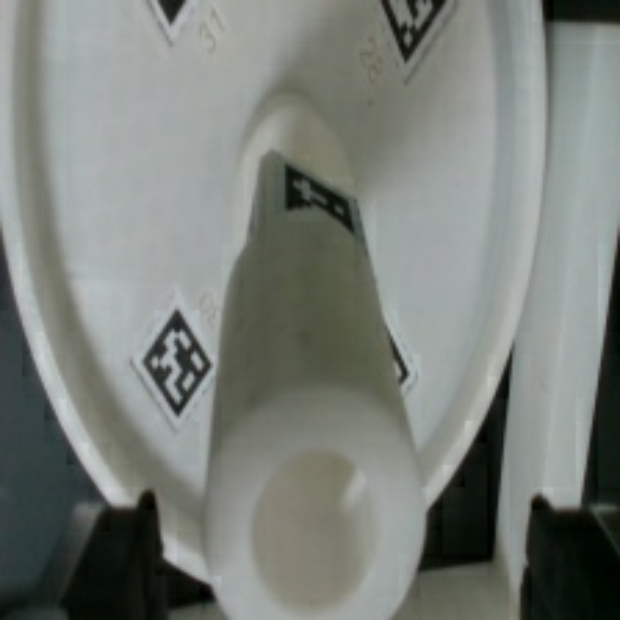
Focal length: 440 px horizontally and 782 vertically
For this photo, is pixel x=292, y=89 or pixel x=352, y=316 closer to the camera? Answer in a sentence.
When pixel x=292, y=89 and pixel x=352, y=316 are compared by distance to the camera, the closer is pixel x=352, y=316.
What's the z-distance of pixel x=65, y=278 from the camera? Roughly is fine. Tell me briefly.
In camera coordinates, pixel x=65, y=278 has a depth of 17 cm.
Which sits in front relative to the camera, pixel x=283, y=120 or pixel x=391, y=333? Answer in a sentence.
Between pixel x=283, y=120 and pixel x=391, y=333, the one more in the foreground is pixel x=283, y=120.
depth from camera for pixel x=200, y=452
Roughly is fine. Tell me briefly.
The distance from the camera to pixel x=200, y=452 is 19 cm.
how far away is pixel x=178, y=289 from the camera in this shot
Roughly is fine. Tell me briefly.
Pixel x=178, y=289 has a depth from the camera of 18 cm.
